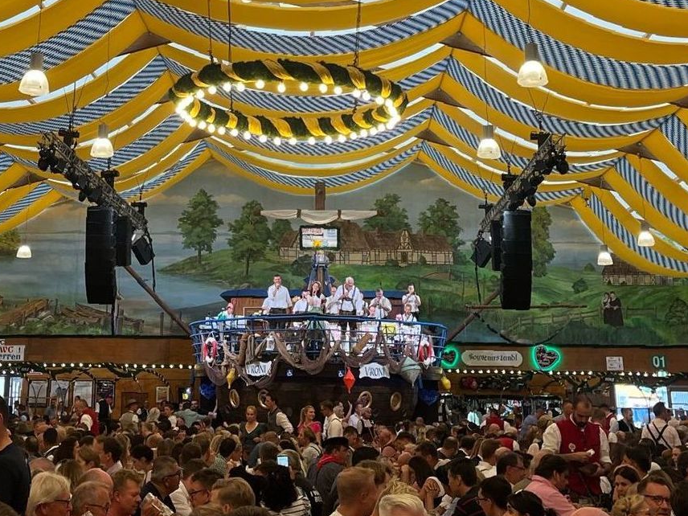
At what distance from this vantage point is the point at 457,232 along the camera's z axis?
83.9 feet

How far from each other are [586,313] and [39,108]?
1609 cm

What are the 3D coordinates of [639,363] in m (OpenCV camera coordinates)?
(7.99, 2.86, 22.97)

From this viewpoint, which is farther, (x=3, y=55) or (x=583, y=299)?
(x=583, y=299)

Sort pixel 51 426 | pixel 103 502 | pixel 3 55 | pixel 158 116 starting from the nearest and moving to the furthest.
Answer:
1. pixel 103 502
2. pixel 51 426
3. pixel 3 55
4. pixel 158 116

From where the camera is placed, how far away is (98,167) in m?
20.0

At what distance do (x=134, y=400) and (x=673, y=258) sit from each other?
14.6 meters

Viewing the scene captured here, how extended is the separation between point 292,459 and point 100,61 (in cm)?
966

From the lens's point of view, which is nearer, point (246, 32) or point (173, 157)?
point (246, 32)

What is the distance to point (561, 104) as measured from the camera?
1450cm

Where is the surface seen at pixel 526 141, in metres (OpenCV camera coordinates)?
(3.98, -2.53, 18.50)

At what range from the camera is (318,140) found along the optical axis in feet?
38.0

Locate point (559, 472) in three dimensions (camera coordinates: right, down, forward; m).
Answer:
(1.26, 1.25, 4.95)

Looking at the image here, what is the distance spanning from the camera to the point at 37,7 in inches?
469

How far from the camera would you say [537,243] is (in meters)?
25.1

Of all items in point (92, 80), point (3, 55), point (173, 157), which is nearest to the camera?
point (3, 55)

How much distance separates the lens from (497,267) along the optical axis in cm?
1570

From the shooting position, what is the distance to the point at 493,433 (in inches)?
375

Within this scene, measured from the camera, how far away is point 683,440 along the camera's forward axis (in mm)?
12019

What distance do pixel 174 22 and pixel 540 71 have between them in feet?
24.0

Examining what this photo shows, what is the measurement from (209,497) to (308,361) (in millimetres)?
9586

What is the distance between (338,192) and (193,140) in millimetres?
4794

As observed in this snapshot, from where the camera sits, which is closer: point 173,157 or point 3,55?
point 3,55
